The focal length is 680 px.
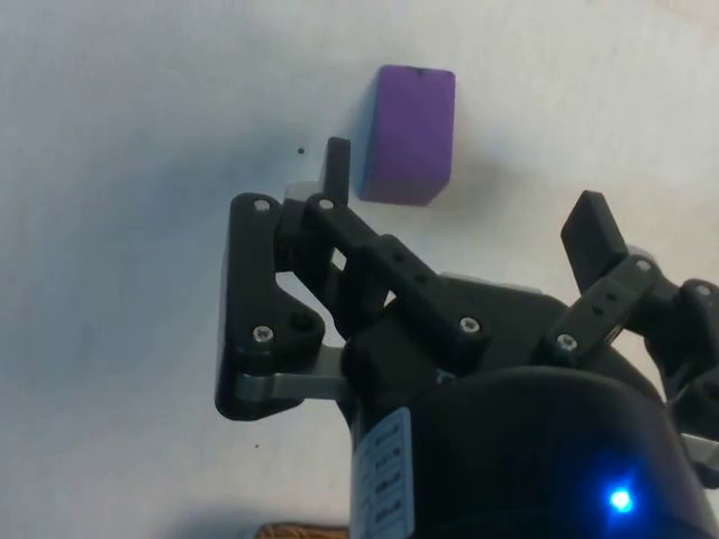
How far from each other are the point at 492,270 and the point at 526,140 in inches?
2.53

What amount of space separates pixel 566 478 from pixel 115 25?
0.723 feet

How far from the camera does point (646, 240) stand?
311 mm

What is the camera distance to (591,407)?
0.113 meters

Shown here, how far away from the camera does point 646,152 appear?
0.931 ft

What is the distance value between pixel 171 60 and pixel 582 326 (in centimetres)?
18.3

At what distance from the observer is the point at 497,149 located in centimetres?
28.0

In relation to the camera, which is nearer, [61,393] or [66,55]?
[66,55]

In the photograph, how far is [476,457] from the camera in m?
0.106

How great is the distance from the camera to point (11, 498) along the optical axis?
1.312 ft

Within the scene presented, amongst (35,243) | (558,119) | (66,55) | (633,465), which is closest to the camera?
(633,465)

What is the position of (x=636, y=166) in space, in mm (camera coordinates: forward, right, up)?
(288, 115, 48)

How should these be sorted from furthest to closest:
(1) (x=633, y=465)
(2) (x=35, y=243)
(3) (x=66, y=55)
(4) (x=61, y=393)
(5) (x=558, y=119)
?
1. (4) (x=61, y=393)
2. (2) (x=35, y=243)
3. (5) (x=558, y=119)
4. (3) (x=66, y=55)
5. (1) (x=633, y=465)

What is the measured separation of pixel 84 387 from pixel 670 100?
300mm

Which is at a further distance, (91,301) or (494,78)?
(91,301)

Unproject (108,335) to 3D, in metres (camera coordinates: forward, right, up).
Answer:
(0.329, -0.121, -0.026)

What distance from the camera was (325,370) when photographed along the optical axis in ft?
0.485

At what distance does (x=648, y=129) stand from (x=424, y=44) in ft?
0.327

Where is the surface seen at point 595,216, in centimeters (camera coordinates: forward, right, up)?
(20.3, 6.9, 1.9)

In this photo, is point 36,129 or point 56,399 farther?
point 56,399

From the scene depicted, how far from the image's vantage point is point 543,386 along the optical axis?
11.6cm

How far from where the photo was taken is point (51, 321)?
32.2 centimetres
